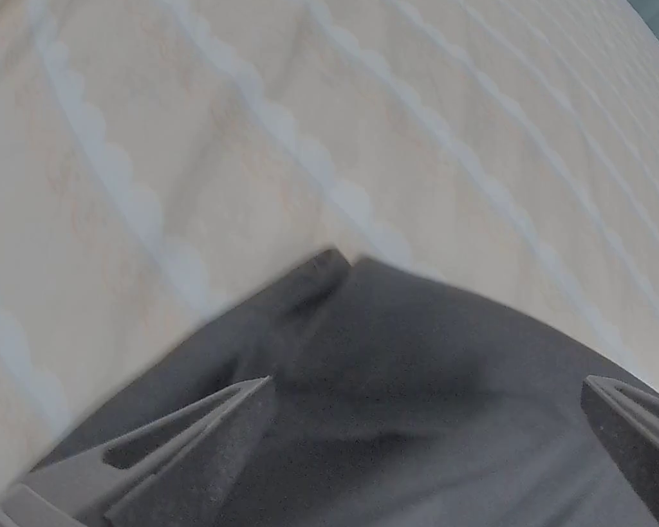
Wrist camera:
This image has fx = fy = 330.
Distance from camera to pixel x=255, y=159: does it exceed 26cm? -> No.
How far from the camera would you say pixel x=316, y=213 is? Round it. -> It's 15cm away.
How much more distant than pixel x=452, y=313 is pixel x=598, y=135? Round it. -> It's 9cm deeper.
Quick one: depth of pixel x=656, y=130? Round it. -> Approximately 30cm.
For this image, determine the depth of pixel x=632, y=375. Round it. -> Approximately 17cm.
